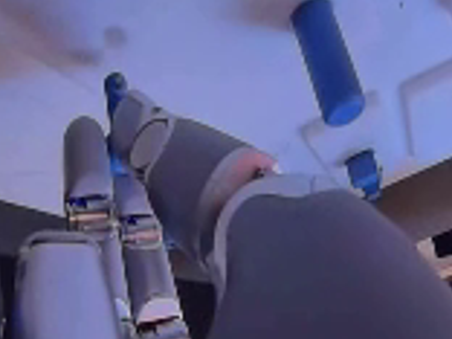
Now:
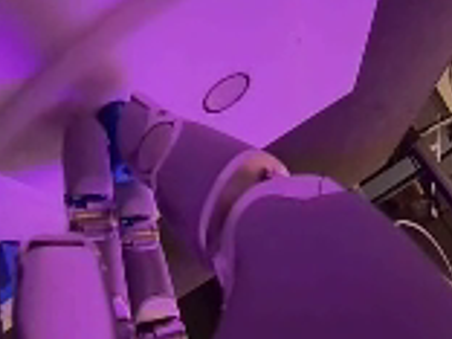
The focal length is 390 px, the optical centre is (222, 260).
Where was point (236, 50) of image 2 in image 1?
out of view
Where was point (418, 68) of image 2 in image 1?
out of view
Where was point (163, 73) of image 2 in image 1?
out of view
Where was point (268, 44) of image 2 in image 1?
out of view
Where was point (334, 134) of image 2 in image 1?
out of view
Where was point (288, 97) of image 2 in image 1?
out of view
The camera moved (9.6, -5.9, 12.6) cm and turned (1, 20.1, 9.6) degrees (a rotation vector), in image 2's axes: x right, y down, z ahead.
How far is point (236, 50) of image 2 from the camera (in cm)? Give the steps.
Same point in image 1: out of view, so can't triangulate
Depth ≈ 13.8 cm
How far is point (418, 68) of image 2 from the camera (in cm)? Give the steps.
Same point in image 1: out of view, so can't triangulate
Depth ≈ 28.4 cm
